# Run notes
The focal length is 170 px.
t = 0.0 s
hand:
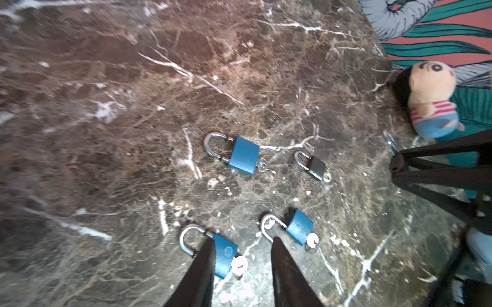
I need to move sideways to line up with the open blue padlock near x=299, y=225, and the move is 8.8 cm right.
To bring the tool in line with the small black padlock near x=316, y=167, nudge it right.
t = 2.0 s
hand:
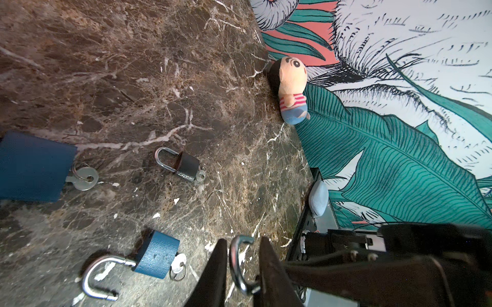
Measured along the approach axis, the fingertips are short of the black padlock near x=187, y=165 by 13.6 cm.
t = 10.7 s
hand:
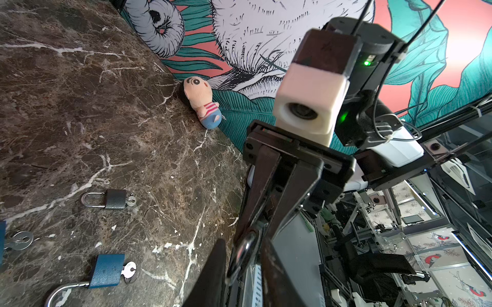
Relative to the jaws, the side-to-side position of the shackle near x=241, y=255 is 0.1 cm right.
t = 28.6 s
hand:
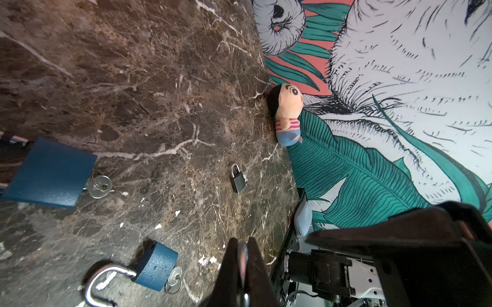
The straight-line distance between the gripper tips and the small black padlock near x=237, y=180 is 23.9 cm.
